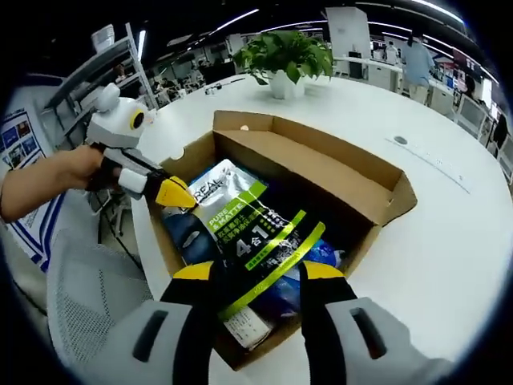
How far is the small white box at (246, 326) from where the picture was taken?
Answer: 10.0 centimeters
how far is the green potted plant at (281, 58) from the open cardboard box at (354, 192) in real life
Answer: 50.4 centimeters
